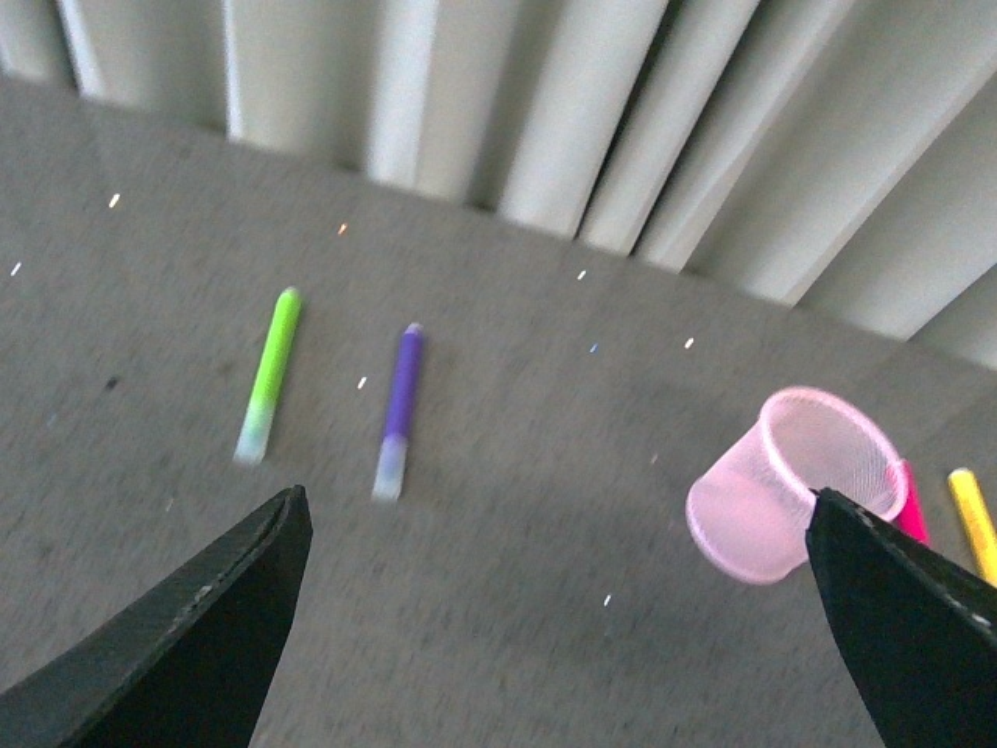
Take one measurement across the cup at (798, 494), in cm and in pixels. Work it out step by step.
Actual span ≈ 12.8 cm
Edges: (728, 575), (866, 418)
Span in the image = sqrt((866 - 728)^2 + (575 - 418)^2) = 209 px
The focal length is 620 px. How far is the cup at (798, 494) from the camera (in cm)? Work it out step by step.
Distance from the camera = focal length * actual span / span in the image = 620 * 12.8 / 209 = 38.0 cm
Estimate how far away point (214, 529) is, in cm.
32.5
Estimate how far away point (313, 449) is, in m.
0.373
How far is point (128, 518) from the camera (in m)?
0.317
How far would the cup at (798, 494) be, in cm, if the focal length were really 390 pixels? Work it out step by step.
Distance from the camera = focal length * actual span / span in the image = 390 * 12.8 / 209 = 23.9 cm
